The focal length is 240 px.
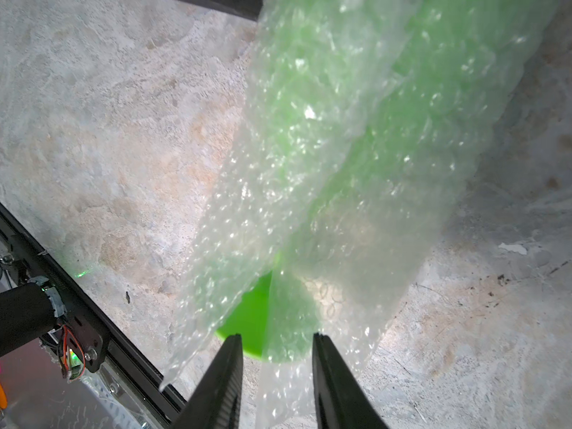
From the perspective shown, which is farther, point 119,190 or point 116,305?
point 116,305

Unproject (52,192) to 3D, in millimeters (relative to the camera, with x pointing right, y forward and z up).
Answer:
(-294, 282, 26)

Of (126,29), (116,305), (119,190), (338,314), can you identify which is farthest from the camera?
(116,305)

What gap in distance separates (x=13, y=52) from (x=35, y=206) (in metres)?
0.173

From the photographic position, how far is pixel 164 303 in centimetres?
24.2

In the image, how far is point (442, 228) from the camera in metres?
0.141

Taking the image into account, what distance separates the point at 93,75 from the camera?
21.5 centimetres

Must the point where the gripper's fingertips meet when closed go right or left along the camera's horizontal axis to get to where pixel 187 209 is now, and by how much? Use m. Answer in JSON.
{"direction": "left", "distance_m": 0.080}

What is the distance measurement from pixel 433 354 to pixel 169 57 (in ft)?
0.885

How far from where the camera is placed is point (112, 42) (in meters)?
0.199

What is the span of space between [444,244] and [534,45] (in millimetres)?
94

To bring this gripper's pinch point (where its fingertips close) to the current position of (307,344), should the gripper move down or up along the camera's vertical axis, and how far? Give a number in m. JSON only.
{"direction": "down", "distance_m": 0.032}

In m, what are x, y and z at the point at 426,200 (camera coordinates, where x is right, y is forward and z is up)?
(0.077, 0.139, 0.007)

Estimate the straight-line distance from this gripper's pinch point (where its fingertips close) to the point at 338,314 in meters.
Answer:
0.083

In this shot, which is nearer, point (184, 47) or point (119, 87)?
point (184, 47)

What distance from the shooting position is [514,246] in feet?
0.436

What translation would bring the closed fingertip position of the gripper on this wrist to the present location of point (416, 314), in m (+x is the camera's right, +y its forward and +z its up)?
(0.086, 0.060, -0.008)

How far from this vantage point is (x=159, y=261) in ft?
0.764

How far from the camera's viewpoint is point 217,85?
17.2cm

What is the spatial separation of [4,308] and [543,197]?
0.484m

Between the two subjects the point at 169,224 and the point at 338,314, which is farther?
the point at 169,224

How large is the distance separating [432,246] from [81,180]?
0.336 m

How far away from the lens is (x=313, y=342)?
89mm

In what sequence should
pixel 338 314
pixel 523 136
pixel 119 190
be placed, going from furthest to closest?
pixel 119 190 > pixel 338 314 > pixel 523 136

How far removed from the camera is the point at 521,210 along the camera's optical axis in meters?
0.129

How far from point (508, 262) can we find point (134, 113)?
28.3cm

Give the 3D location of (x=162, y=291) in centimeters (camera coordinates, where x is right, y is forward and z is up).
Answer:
(-12.8, 24.0, -7.4)
